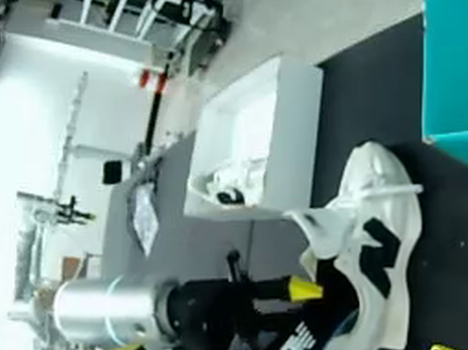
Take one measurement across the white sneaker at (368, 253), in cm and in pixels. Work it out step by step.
Physical size ~ 25.1 cm
Endpoints: (345, 168), (395, 349)
Apparent size = sqrt((395 - 345)**2 + (349 - 168)**2) = 188 px
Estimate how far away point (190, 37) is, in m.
4.450
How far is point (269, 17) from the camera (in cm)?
279.2
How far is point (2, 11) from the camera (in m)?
3.533
